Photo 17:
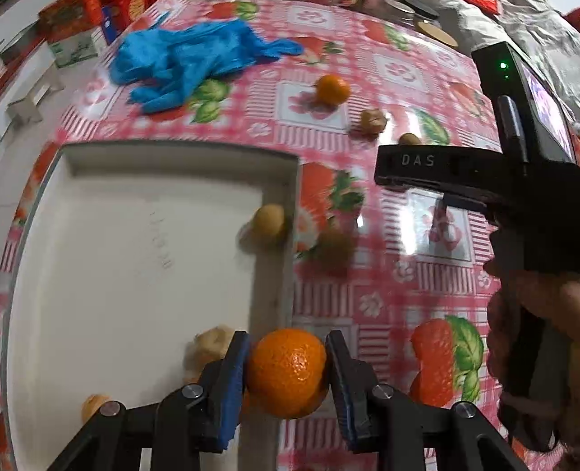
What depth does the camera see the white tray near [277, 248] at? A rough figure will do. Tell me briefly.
I'd say 20 centimeters.
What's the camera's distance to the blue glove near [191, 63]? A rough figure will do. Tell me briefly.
23 centimeters, roughly.
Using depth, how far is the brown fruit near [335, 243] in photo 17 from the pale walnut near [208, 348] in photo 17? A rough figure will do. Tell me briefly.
They're about 12 centimeters apart.
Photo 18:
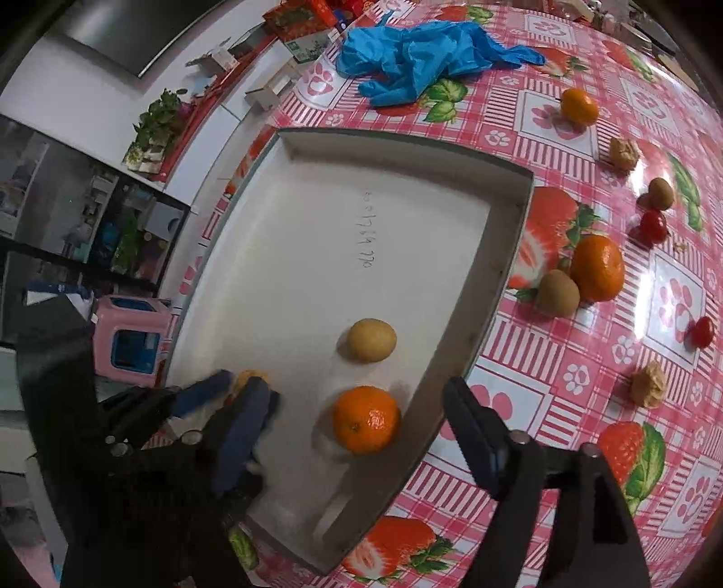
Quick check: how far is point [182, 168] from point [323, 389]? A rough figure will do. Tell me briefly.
Close to 142 centimeters.
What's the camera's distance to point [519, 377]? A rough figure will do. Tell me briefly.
Point [519, 377] sits about 14 centimeters away.
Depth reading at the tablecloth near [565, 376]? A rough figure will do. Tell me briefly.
The camera is 13 centimeters from the tablecloth near [565, 376].
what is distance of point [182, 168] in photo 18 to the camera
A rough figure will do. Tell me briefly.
Somewhere near 106 centimeters.
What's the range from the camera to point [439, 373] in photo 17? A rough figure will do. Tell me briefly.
The camera is 18 centimeters from point [439, 373] in photo 17.
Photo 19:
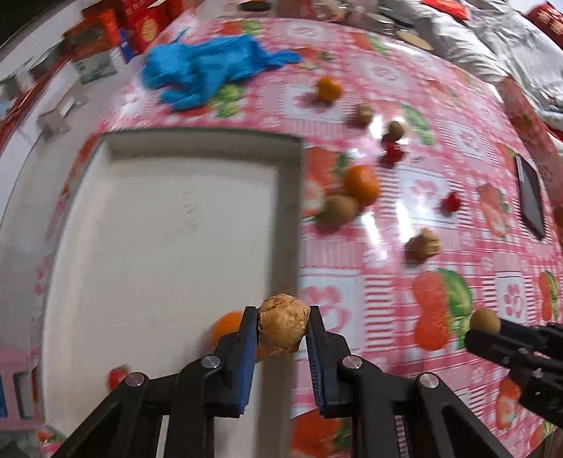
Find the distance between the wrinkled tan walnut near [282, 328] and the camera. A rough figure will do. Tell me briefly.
Roughly 11 centimeters from the viewpoint.
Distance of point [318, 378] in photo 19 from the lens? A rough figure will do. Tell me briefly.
Roughly 7 centimeters.
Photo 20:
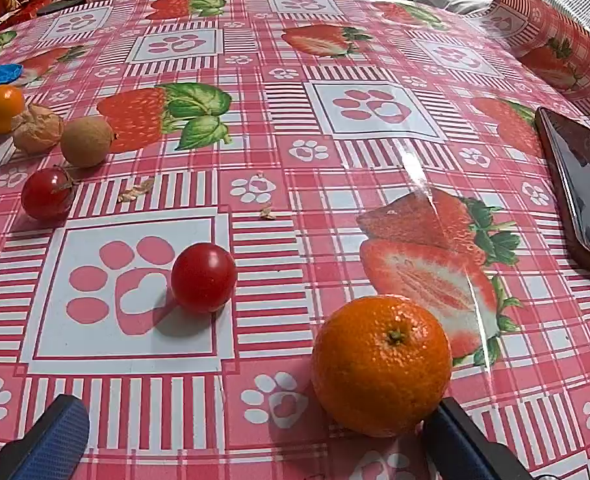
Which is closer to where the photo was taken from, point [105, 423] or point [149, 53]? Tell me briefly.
The closer one is point [105, 423].
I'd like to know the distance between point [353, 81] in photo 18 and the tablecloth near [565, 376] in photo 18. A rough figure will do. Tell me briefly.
That's roughly 34 centimeters.
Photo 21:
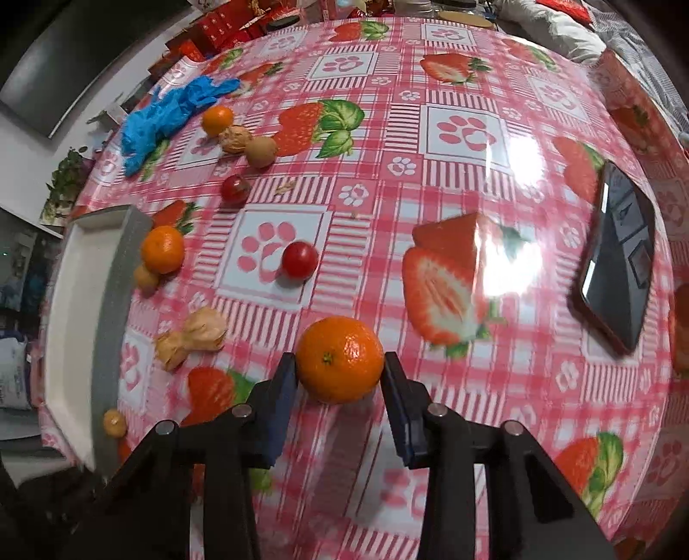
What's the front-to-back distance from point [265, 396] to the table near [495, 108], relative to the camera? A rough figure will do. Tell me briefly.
Looks like 8 centimeters.
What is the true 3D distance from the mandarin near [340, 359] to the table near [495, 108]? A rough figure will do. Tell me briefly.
About 25 centimeters, straight-line.
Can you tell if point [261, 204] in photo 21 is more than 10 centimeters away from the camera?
Yep
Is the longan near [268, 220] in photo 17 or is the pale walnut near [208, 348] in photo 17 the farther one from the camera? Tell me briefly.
I'd go with the longan.
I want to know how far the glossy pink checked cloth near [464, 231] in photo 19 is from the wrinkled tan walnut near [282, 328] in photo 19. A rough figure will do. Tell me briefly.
The distance is about 25 centimeters.
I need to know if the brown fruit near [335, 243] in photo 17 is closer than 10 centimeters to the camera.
Nope
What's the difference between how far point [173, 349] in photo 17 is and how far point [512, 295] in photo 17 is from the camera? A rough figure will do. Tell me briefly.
5 centimeters behind.
